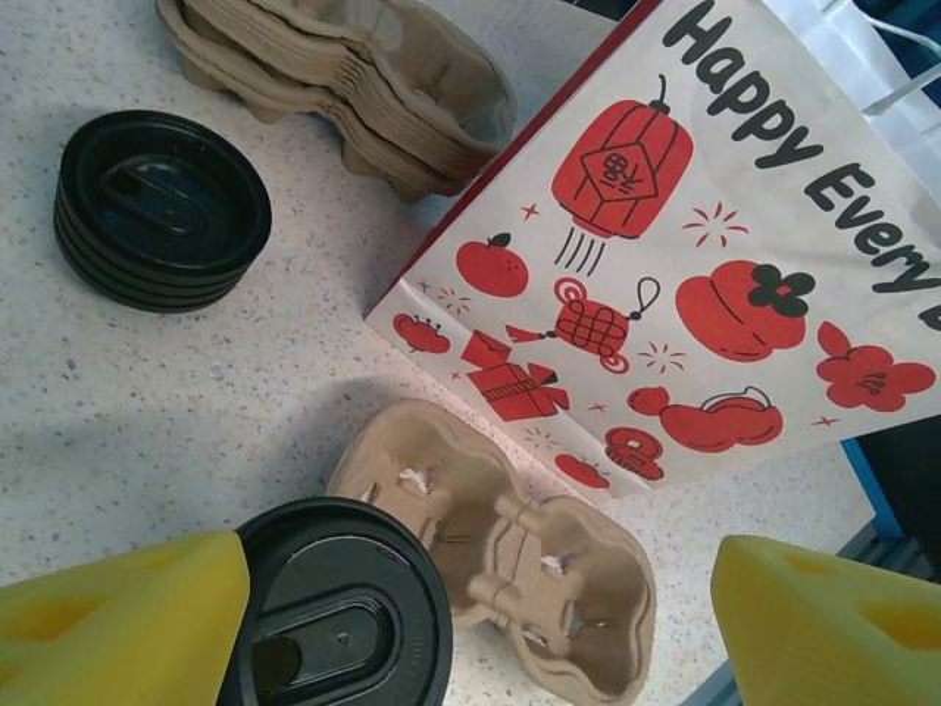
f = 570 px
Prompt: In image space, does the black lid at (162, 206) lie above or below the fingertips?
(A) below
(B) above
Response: B

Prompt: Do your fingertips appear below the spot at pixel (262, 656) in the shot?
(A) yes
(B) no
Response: B

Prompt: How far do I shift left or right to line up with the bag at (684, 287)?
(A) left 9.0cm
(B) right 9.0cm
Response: B

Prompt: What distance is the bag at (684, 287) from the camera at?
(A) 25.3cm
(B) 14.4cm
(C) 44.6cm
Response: A

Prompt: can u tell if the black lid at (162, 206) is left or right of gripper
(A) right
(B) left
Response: B

